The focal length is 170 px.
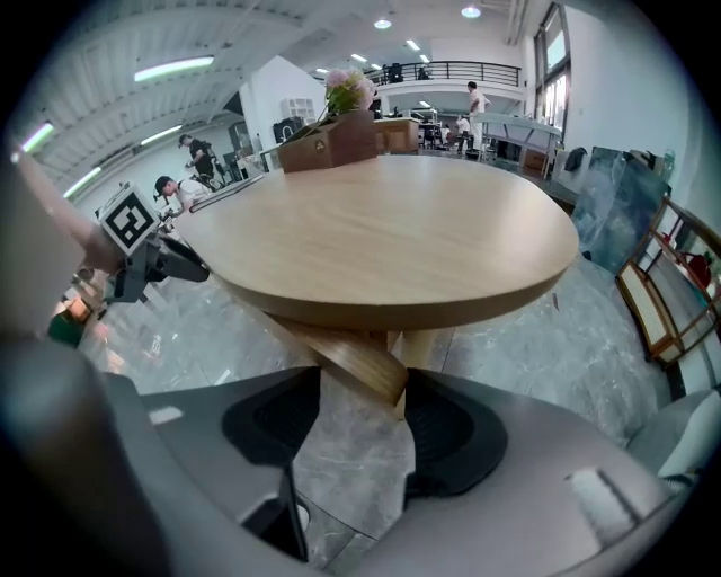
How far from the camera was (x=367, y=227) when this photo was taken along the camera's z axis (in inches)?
3.18

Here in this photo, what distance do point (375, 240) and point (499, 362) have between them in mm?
566

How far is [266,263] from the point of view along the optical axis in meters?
0.069

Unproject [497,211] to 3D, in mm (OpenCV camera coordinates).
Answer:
(94, -52, 94)

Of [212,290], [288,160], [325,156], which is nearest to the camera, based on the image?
[325,156]

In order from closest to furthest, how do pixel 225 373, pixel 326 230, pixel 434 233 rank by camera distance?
pixel 434 233, pixel 326 230, pixel 225 373

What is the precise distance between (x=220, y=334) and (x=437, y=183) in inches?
33.27

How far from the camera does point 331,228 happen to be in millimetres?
102

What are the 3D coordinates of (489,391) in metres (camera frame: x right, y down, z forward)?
(0.051, 0.043, 0.052)

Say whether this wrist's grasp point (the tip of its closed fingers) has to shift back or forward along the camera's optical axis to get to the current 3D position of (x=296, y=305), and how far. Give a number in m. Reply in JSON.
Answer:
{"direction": "back", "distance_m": 0.052}

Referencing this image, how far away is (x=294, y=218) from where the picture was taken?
0.329ft

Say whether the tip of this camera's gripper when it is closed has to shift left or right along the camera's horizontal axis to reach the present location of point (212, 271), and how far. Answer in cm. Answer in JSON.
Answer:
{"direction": "left", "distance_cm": 7.4}

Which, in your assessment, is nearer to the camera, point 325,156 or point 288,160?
point 325,156

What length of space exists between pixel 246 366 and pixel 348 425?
38.2cm

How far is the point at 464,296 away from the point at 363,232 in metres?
0.052

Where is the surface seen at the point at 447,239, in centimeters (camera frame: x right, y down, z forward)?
(3.6, -2.0, 6.7)

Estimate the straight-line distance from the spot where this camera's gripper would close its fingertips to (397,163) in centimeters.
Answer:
24.6

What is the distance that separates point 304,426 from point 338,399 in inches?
15.52

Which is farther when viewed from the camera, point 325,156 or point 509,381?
point 509,381

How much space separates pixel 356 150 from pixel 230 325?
769 millimetres

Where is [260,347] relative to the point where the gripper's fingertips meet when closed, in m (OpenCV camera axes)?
(-0.346, 0.162, 0.413)

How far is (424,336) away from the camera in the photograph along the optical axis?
0.506 feet

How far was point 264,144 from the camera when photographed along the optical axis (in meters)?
2.662

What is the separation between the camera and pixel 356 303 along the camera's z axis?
4.8cm

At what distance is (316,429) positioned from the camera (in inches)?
13.41

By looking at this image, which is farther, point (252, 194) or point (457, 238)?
point (252, 194)

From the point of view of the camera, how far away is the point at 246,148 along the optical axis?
9.722 feet
